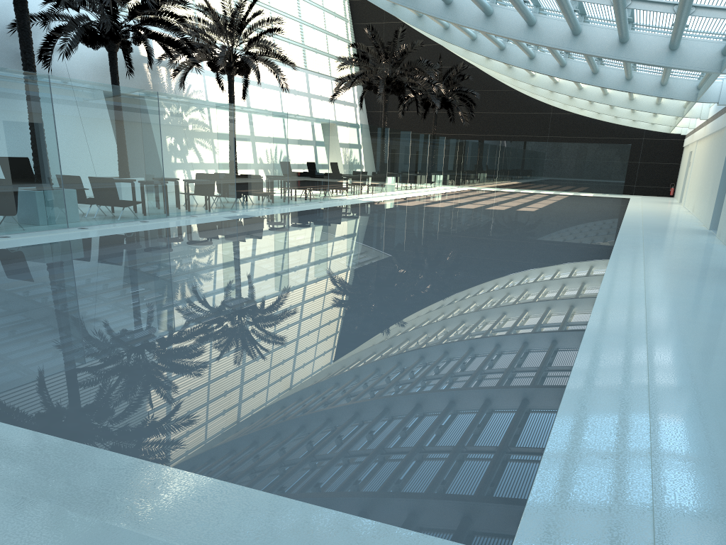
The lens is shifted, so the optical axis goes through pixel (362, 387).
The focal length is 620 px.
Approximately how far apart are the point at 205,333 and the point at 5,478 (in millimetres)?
2769

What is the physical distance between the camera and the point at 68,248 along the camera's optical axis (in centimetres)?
983

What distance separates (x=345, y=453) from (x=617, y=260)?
29.8ft

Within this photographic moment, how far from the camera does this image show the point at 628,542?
8.75 ft

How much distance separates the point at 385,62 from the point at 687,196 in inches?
553

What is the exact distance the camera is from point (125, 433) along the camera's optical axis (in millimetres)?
3560

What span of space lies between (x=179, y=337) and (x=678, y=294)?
20.3 feet

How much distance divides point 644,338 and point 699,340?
49 cm

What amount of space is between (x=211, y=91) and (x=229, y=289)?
21.5 meters

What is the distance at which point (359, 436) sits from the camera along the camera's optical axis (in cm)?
364

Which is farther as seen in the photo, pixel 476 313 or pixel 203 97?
pixel 203 97

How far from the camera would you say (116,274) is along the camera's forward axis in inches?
315

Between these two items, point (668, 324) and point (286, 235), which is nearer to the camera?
point (668, 324)

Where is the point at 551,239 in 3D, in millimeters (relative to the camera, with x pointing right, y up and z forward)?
(4104, 3227, 13477)

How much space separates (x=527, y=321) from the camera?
6.44 meters

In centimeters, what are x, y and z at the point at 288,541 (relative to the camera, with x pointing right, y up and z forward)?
(-31, -65, 259)

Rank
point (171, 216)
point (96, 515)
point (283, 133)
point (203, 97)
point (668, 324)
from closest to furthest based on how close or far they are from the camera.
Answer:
point (96, 515) < point (668, 324) < point (171, 216) < point (283, 133) < point (203, 97)

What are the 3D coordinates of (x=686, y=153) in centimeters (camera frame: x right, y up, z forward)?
(1622, 1172, 3098)

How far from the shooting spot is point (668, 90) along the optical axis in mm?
17506

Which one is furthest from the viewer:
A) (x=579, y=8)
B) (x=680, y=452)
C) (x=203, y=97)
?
(x=203, y=97)

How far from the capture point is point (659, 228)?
1649 centimetres

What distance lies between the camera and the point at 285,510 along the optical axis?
112 inches

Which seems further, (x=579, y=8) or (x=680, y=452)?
(x=579, y=8)
